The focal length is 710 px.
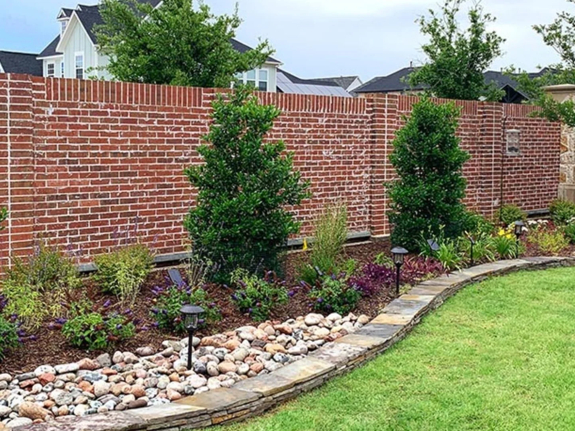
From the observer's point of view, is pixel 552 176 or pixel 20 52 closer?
pixel 552 176

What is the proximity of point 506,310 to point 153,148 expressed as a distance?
3.76m

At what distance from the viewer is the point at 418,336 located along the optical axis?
17.0 feet

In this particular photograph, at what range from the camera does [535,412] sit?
12.2 feet

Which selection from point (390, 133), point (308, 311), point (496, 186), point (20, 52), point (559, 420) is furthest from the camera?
point (20, 52)

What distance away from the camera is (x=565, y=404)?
3829mm

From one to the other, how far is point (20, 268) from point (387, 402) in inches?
125

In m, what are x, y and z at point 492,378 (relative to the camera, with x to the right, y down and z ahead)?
(1.24, 0.98, 4.26)

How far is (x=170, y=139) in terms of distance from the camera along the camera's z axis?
7370 mm

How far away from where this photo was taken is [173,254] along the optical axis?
24.6ft

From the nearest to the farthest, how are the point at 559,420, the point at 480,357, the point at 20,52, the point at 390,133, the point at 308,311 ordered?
the point at 559,420, the point at 480,357, the point at 308,311, the point at 390,133, the point at 20,52

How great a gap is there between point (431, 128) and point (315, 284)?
309 cm

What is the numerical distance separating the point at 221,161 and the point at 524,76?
306 inches

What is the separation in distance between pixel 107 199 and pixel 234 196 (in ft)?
4.82

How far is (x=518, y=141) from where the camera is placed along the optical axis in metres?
11.9

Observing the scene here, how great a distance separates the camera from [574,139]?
12.6 metres

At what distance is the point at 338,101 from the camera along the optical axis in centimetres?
905

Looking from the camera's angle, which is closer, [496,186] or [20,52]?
[496,186]

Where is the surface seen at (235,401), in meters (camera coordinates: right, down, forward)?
(-0.27, 0.96, 3.65)

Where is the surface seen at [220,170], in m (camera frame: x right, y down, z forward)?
(-0.58, -0.39, 6.16)

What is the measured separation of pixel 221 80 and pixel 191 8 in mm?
1620

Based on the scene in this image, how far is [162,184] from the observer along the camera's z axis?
24.1ft
